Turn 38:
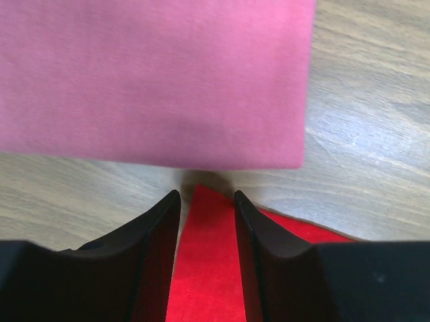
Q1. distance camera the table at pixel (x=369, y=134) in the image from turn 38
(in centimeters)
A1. ~14.6 cm

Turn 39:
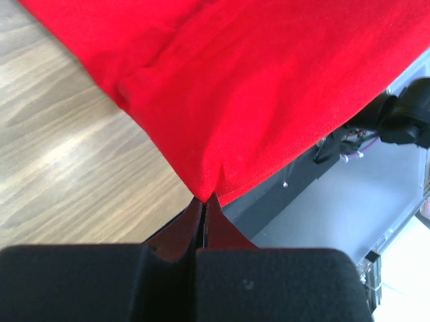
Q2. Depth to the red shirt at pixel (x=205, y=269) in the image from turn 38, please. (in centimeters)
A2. ~17.1 cm

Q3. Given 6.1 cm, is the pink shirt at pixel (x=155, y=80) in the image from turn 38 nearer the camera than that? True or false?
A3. False

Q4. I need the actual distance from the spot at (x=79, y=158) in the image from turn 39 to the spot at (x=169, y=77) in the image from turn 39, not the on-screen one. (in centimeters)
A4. ~11.5 cm

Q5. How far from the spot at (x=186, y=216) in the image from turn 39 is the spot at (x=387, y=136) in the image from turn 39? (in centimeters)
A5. ~38.0 cm

